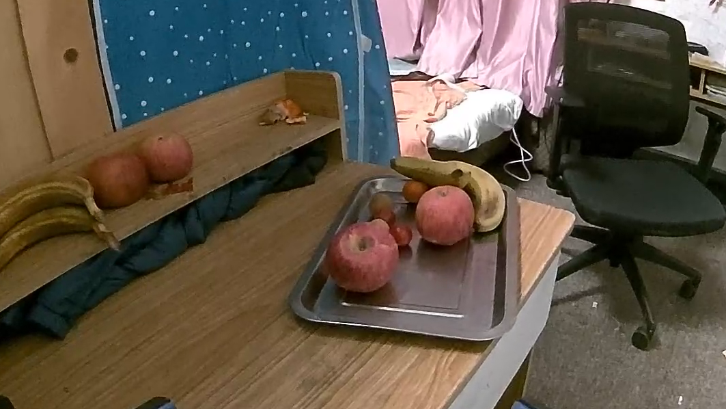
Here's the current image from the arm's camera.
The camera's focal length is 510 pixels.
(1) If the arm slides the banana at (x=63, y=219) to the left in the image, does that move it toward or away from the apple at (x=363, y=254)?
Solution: away from
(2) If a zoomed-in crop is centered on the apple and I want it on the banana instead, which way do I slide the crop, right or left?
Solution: left
